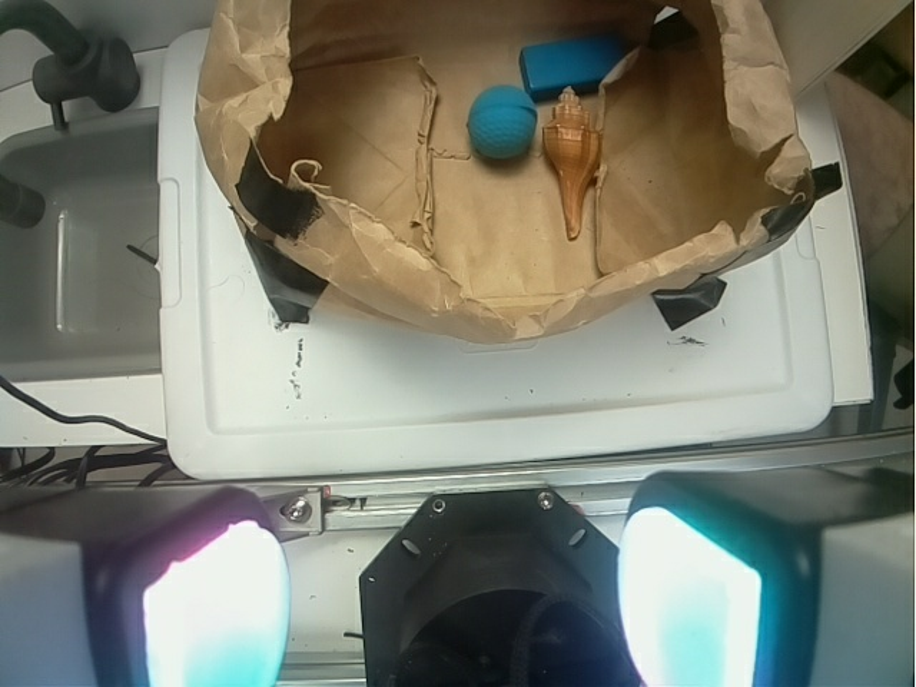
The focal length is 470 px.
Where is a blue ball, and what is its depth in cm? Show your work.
Location: (504, 119)
Endpoints: (501, 86), (501, 161)
Apparent size = 161 - 86 = 75 px
True size ≈ 4.0 cm
Distance = focal length · true size / apparent size = 470 · 4.0 / 75 = 25.1 cm
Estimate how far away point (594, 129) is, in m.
0.267
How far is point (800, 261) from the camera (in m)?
0.279
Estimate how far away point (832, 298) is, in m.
0.279
